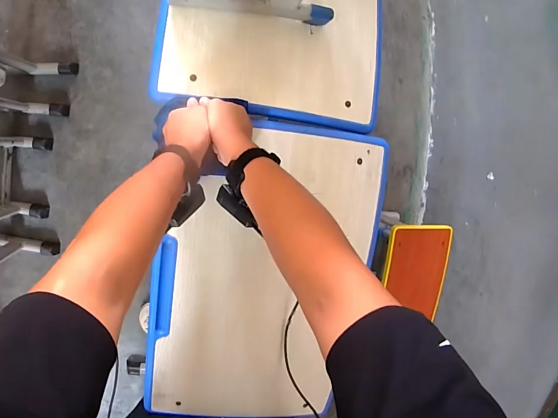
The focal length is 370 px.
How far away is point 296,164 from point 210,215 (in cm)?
16.5

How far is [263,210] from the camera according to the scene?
39.3cm

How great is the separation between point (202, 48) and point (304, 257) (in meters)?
0.389

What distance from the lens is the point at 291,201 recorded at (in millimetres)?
366

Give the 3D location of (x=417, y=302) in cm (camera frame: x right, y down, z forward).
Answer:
(46.6, 30.0, 111.2)

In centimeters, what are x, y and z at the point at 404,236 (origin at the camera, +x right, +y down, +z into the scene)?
(38.0, 8.2, 105.7)

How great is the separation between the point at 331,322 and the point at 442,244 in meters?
0.938

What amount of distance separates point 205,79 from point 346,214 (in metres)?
0.334

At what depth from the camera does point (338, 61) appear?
1.966ft

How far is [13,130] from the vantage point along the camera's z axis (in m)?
1.103

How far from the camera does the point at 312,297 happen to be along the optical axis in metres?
0.321

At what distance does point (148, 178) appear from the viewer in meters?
0.366

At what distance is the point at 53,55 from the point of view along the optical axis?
1.098m

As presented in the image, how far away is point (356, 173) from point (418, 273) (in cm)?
60.9

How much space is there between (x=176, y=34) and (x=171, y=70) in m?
0.062

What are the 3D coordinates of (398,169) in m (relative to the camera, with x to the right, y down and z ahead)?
(0.505, -0.157, 1.470)

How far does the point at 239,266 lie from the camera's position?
0.600 meters

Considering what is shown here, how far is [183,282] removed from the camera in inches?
23.52
